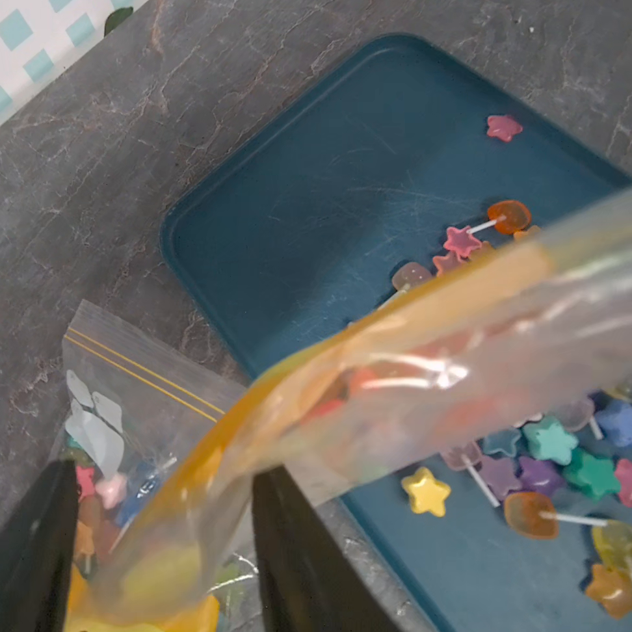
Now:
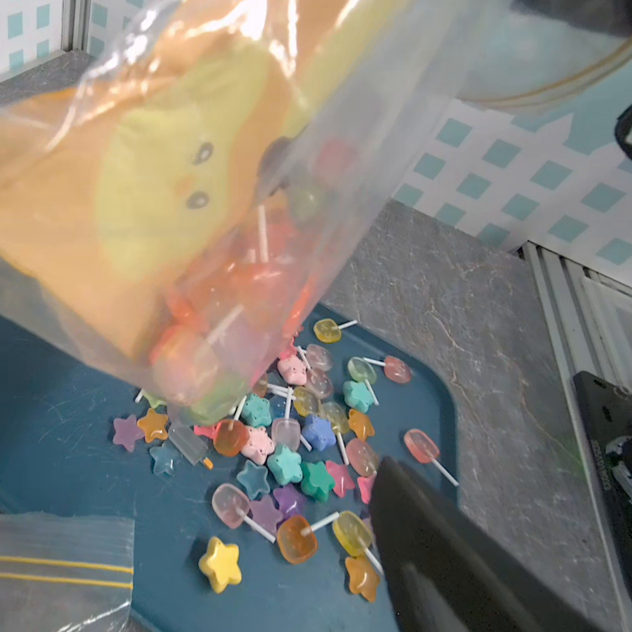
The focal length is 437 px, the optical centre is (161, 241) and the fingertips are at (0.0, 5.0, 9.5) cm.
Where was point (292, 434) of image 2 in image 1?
[577, 413]
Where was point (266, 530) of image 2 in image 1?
[490, 489]
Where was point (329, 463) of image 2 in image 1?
[625, 465]
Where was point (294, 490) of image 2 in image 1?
[551, 469]
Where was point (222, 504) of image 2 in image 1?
[448, 446]
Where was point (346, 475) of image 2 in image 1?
out of view
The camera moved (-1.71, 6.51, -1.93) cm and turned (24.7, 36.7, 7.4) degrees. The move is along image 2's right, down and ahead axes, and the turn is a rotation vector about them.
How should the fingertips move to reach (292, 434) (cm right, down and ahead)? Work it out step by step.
Match in image 1: (577, 413)
Lens distortion: small
Without the rotation = (577, 413) rotated by (-24.7, -36.7, -7.4) degrees = (277, 543)
Disparity in y = 543 − 434 = 109 px
Pixels from centre = 543 − 241 = 302 px
Depth = (focal length × move down − pixels from centre × move ahead) ÷ disparity = (437 × 6.51 − 302 × (-1.93)) ÷ 109 = (2844.87 − (-582.86)) ÷ 109 = 3427.73 ÷ 109 = 31.4 cm
Right of the camera ≈ 9.4 cm
Down from the camera ≈ 13.0 cm
Offset = (right, down, depth) − fingertips = (9.4, 13.0, 31.4) − (0.0, 5.0, 9.5) = (9.4, 8.0, 21.9) cm
Between the fingers? no
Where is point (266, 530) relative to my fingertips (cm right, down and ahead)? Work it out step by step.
Match in image 1: (490, 489)
Lens distortion: small
Without the rotation = (490, 489) rotated by (-24.7, -36.7, -7.4) degrees = (246, 668)
Disparity in y = 668 − 530 = 138 px
Pixels from centre = 668 − 241 = 427 px
Depth = (focal length × move down − pixels from centre × move ahead) ÷ disparity = (437 × 6.51 − 427 × (-1.93)) ÷ 138 = (2844.87 − (-824.11)) ÷ 138 = 3668.98 ÷ 138 = 26.6 cm
Right of the camera ≈ 6.4 cm
Down from the camera ≈ 16.6 cm
Offset = (right, down, depth) − fingertips = (6.4, 16.6, 26.6) − (0.0, 5.0, 9.5) = (6.4, 11.6, 17.1) cm
Between the fingers? no
